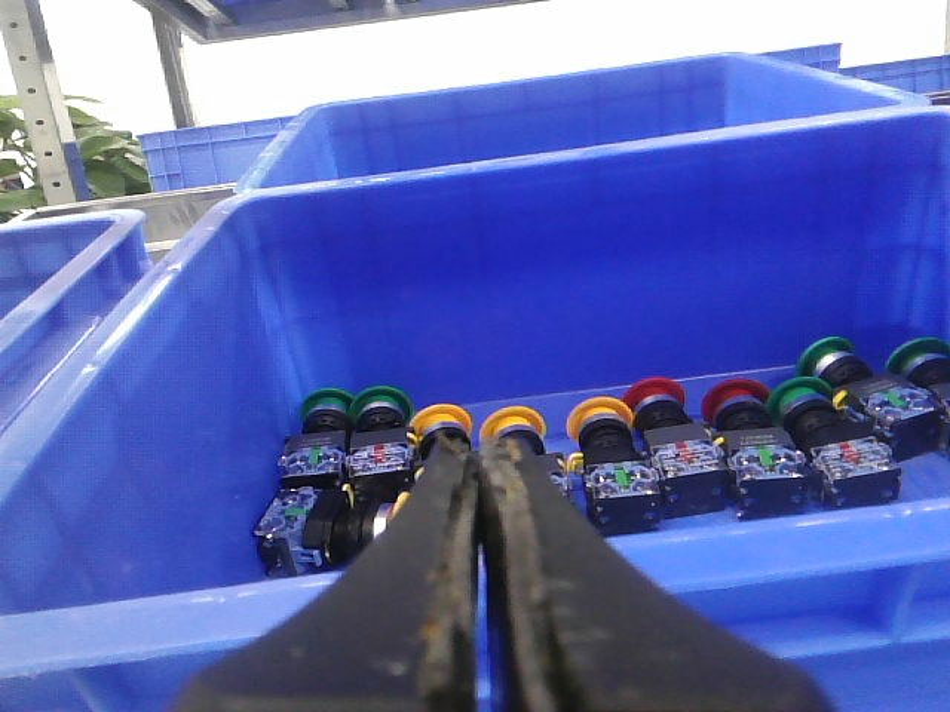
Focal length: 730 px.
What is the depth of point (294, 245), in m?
0.43
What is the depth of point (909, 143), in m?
0.42
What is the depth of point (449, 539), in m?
0.09
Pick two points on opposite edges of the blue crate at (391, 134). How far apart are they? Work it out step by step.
Physical span: about 43.2 cm
Edge pixels: (266, 150), (840, 77)
Span in pixels = sqrt((840 - 266)^2 + (150 - 77)^2) = 579 px
